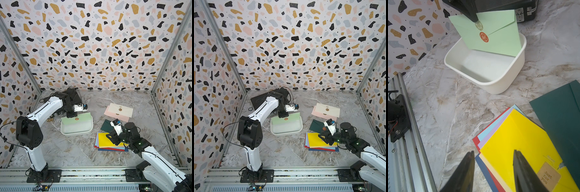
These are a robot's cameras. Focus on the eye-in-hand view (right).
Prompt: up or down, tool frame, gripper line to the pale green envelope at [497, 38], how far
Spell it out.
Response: Up by nine centimetres.

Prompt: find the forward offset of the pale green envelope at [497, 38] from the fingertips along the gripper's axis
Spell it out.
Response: Twenty-three centimetres.

